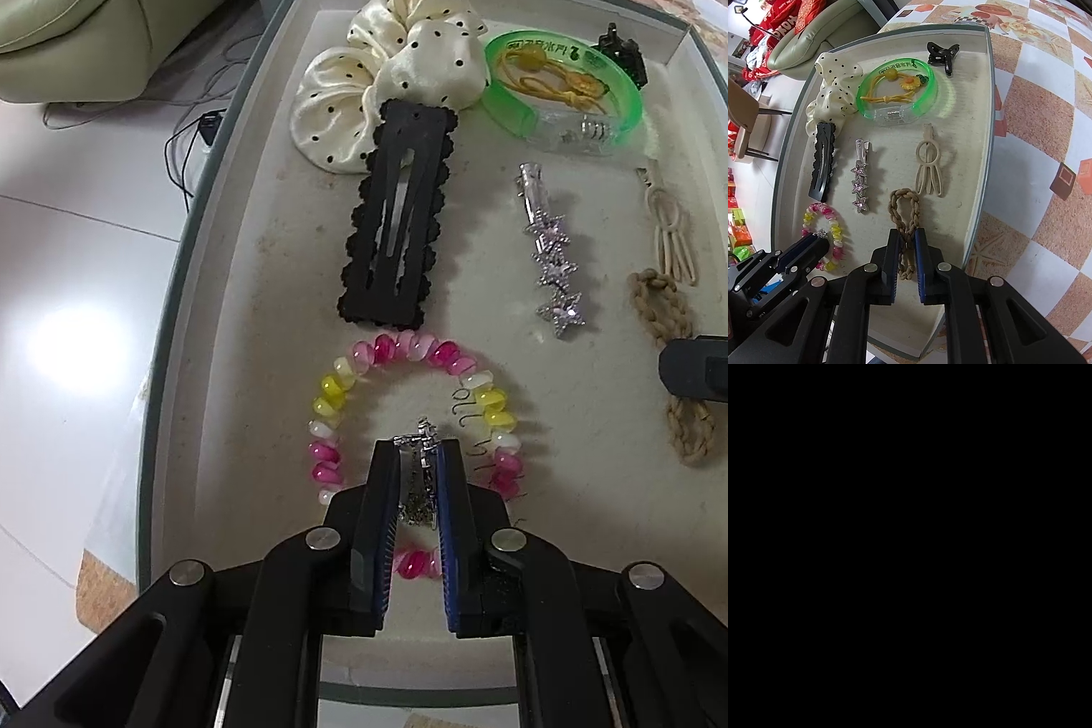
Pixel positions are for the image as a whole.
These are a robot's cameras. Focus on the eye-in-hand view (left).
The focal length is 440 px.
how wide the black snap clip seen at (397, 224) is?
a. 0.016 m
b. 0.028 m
b.
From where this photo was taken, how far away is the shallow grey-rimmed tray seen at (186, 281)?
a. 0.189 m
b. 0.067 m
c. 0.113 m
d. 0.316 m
c.
